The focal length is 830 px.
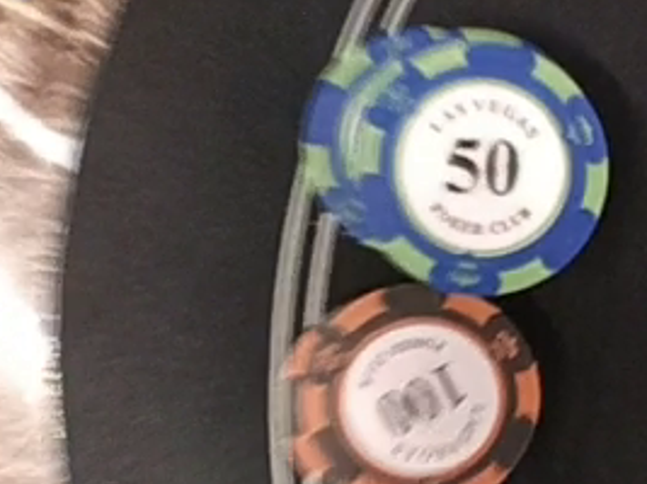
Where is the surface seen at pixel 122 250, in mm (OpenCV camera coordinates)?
(-37, 1, 150)

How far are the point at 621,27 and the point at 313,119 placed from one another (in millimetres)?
58

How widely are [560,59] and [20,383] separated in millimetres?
119

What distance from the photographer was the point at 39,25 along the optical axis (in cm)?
15.2

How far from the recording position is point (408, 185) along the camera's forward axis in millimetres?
127

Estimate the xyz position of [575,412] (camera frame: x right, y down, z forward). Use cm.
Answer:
(4.5, 3.1, 14.3)

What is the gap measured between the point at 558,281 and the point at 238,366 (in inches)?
2.34

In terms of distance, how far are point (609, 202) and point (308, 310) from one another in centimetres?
5.7

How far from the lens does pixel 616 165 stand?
14.1 cm

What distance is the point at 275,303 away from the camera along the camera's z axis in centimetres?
14.8

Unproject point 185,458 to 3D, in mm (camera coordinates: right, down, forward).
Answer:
(-26, 40, 151)

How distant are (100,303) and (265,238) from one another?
0.034 meters

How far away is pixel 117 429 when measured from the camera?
0.152 m

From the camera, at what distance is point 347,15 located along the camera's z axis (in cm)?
14.5

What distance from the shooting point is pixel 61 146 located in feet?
0.501

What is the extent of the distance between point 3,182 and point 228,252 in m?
0.048

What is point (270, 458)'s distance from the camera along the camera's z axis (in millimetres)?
149

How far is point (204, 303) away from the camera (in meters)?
0.149
